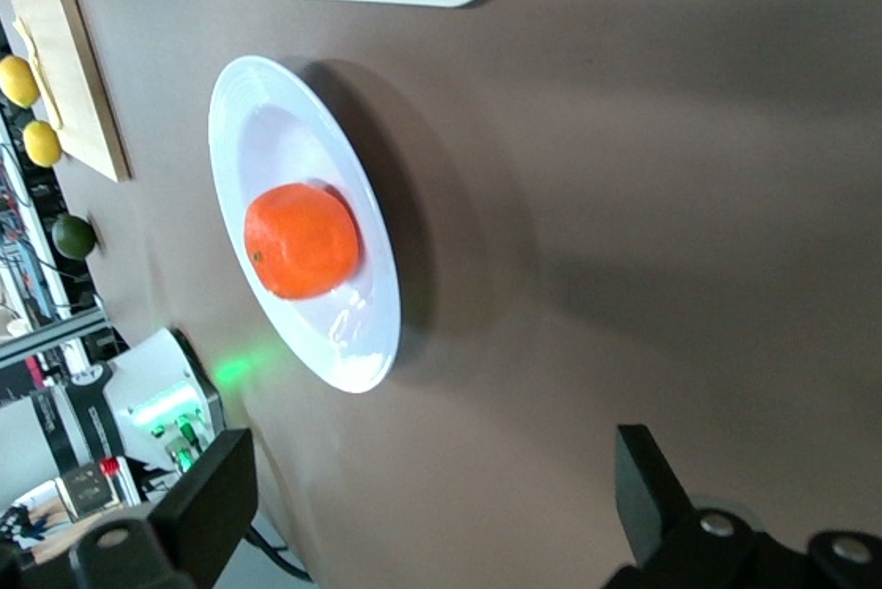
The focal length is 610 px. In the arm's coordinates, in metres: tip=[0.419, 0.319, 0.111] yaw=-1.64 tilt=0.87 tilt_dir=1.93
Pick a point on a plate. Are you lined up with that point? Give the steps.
Plate: pixel (275, 138)
Spot straight below the gripper: (662, 281)
Error right in the image ≈ -0.275 m
Error up in the image ≈ -0.002 m
Image right, in the arm's axes = (cos(yaw), sin(yaw)) = (cos(-1.64), sin(-1.64)) = (-0.069, -0.998)
Image up, in the arm's axes = (-sin(yaw), cos(yaw)) = (0.998, -0.069)
Move = error right × image right + error up × image up = -0.275 × (-0.069, -0.998) + (-0.002) × (0.998, -0.069) = (0.017, 0.275) m
Goal = tip + move = (0.419, 0.319) + (0.017, 0.275) = (0.436, 0.594) m
Length of the move = √(0.017² + 0.275²) = 0.276 m
Lined up (within 0.02 m)? 0.276 ≥ 0.02, so no
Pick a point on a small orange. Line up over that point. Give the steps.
Small orange: pixel (303, 248)
Spot straight below the gripper: (662, 281)
Error right in the image ≈ -0.199 m
Error up in the image ≈ -0.045 m, after correcting for the viewing angle (in raw pixels, the point is above the landing spot)
Image right, in the arm's axes = (cos(yaw), sin(yaw)) = (cos(-1.64), sin(-1.64)) = (-0.069, -0.998)
Image up, in the arm's axes = (-sin(yaw), cos(yaw)) = (0.998, -0.069)
Move = error right × image right + error up × image up = -0.199 × (-0.069, -0.998) + (-0.045) × (0.998, -0.069) = (-0.031, 0.202) m
Goal = tip + move = (0.419, 0.319) + (-0.031, 0.202) = (0.388, 0.521) m
Length of the move = √((-0.031)² + 0.202²) = 0.204 m
Lined up to begin with (within 0.02 m)? 0.204 ≥ 0.02, so no
